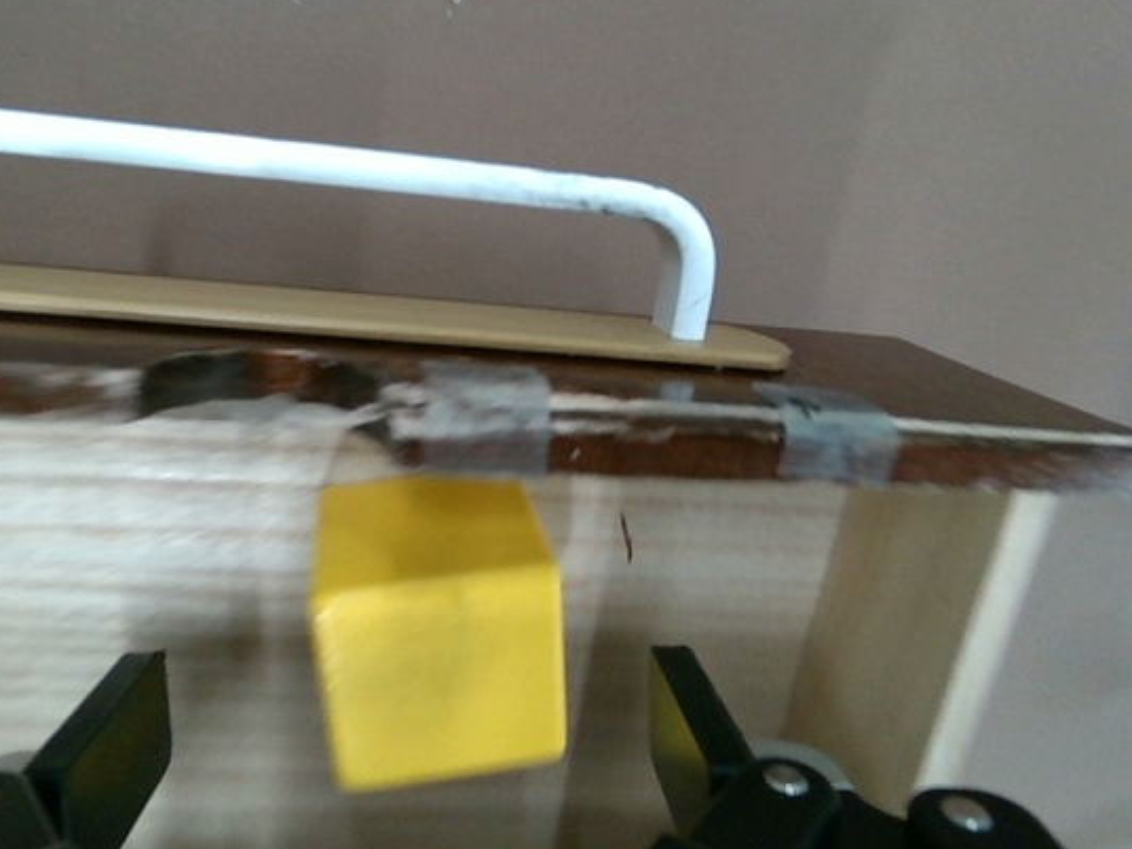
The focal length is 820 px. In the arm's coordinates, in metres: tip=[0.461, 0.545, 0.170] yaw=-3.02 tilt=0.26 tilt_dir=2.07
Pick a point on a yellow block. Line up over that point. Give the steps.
Yellow block: pixel (438, 630)
Spot straight below the gripper: (409, 661)
Offset right in the picture ≈ 0.005 m
Offset up in the picture ≈ 0.011 m
Picture right, in the arm's axes = (cos(yaw), sin(yaw)) = (cos(-3.02), sin(-3.02)) = (-0.993, -0.121)
Picture up, in the arm's axes = (-sin(yaw), cos(yaw)) = (0.121, -0.993)
Move = offset right × picture right + offset up × picture up = 0.005 × (-0.993, -0.121) + 0.011 × (0.121, -0.993) = (-0.004, -0.012) m
Target = tip + move = (0.461, 0.545) + (-0.004, -0.012) = (0.457, 0.533) m
Length of the move = √((-0.004)² + (-0.012)²) = 0.013 m
Already lined up (within 0.02 m)? 0.013 < 0.02, so yes
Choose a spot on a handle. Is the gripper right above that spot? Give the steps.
Handle: pixel (271, 172)
Spot straight below the gripper: (409, 661)
Offset right in the picture ≈ -0.021 m
Offset up in the picture ≈ 0.094 m
Picture right, in the arm's axes = (cos(yaw), sin(yaw)) = (cos(-3.02), sin(-3.02)) = (-0.993, -0.121)
Picture up, in the arm's axes = (-sin(yaw), cos(yaw)) = (0.121, -0.993)
Move = offset right × picture right + offset up × picture up = -0.021 × (-0.993, -0.121) + 0.094 × (0.121, -0.993) = (0.032, -0.091) m
Target = tip + move = (0.461, 0.545) + (0.032, -0.091) = (0.493, 0.454) m
Length of the move = √(0.032² + (-0.091)²) = 0.096 m
Lined up (within 0.02 m)? 0.096 ≥ 0.02, so no
